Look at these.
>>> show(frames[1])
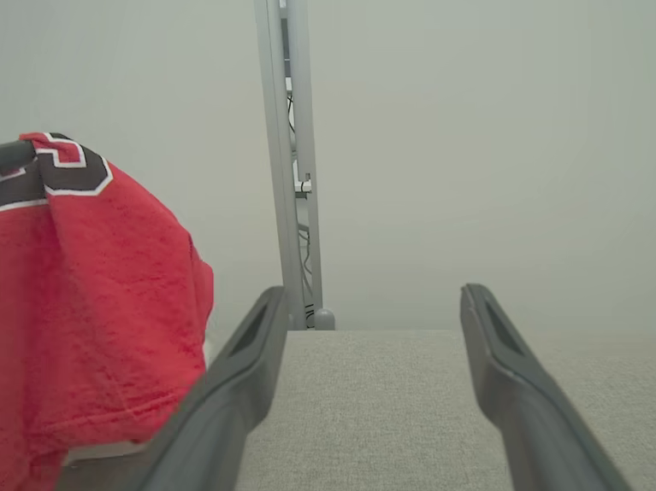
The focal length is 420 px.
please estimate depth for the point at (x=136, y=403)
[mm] Roughly 234 millimeters
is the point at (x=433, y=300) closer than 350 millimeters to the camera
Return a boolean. False
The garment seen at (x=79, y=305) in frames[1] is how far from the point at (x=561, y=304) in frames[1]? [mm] Roughly 762 millimeters
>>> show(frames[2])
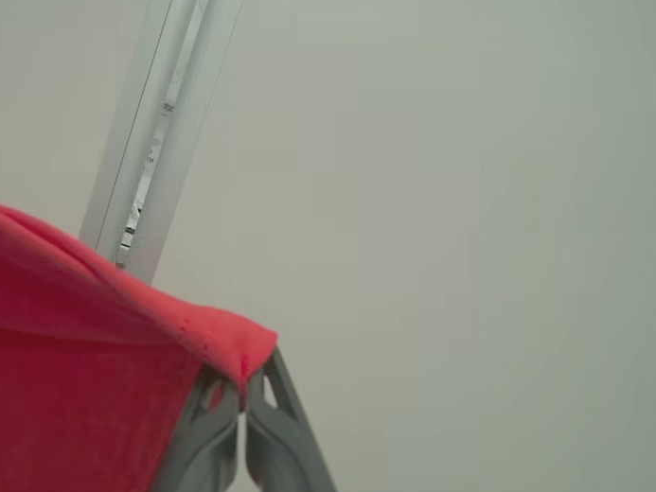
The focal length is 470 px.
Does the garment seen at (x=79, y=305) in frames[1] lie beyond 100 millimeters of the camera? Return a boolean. True
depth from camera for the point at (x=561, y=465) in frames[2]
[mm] Roughly 426 millimeters
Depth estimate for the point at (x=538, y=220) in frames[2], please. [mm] Roughly 441 millimeters
